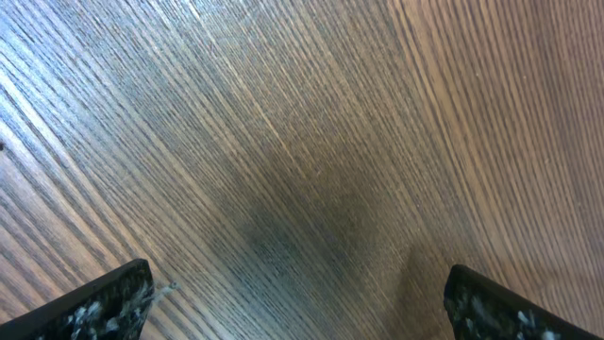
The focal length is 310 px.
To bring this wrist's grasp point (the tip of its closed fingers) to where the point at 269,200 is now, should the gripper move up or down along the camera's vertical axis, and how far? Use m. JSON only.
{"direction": "up", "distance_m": 0.022}

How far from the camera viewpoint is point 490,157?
0.13 meters

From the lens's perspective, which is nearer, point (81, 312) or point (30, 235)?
point (81, 312)

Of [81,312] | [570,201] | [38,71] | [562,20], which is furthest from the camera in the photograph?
[570,201]

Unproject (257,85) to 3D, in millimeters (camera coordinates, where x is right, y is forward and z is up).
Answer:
(-16, 108, 30)

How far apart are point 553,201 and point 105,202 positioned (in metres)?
0.19

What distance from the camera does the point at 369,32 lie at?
10.9 cm

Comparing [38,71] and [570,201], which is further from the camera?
[570,201]

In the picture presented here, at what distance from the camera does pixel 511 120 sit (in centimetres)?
12.7

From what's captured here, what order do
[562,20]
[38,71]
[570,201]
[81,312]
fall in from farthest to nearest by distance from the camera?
[570,201], [562,20], [38,71], [81,312]

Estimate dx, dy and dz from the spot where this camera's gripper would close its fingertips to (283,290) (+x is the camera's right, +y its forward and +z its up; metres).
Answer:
(-0.007, 0.037, -0.018)

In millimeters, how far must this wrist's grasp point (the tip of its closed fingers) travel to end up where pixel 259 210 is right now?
35

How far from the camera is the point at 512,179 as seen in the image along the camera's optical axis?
5.30 inches

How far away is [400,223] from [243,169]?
2.77 inches

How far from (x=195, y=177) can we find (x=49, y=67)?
57 mm

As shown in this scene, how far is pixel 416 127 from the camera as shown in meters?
0.12

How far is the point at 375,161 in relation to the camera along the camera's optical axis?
123 mm

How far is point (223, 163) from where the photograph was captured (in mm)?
114

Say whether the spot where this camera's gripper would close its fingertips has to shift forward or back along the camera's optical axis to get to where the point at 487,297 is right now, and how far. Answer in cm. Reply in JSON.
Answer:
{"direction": "back", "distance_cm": 2.0}

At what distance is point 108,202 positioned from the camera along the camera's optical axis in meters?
0.11

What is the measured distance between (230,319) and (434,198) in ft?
0.34

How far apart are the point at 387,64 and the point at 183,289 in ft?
0.39

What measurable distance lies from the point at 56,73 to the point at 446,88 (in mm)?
137

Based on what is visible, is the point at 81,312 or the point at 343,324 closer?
the point at 81,312

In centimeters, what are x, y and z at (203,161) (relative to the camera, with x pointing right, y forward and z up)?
(-3.6, 11.2, 0.3)

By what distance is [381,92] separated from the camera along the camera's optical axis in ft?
0.38

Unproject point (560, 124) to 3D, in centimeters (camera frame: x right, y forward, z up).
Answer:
(11.1, 13.1, 2.0)
